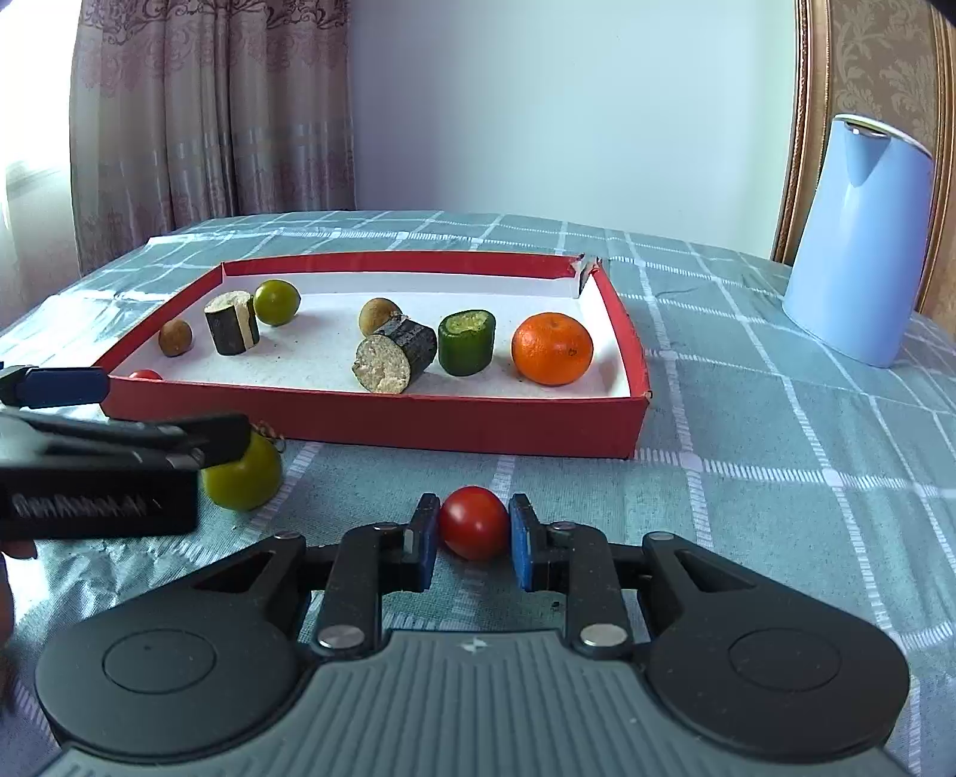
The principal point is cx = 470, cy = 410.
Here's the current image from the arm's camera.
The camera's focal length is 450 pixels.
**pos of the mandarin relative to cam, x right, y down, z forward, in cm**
(4.2, -2.6, 23.4)

